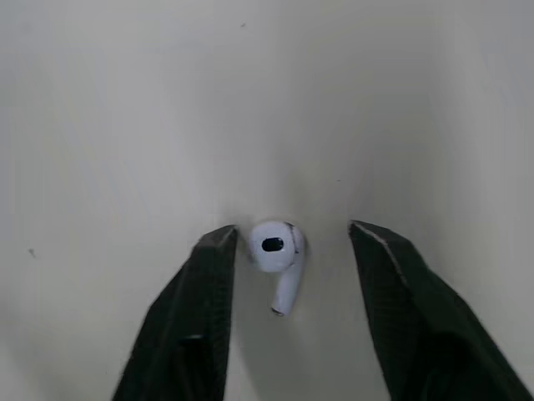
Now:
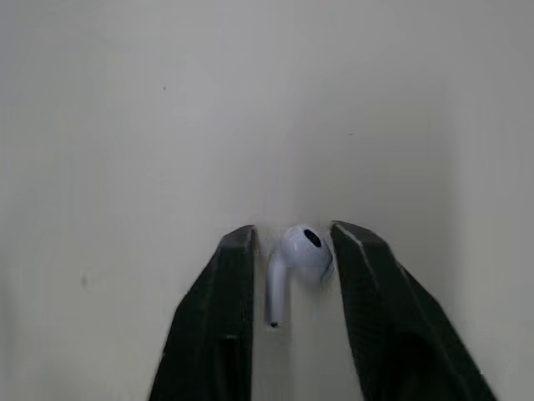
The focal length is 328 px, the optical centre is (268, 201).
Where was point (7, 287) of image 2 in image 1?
out of view
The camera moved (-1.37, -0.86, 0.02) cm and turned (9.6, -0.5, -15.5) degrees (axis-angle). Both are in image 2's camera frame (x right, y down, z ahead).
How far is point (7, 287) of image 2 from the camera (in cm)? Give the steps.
In image 1: out of view, so can't triangulate
Estimated depth ≈ 10.8 cm
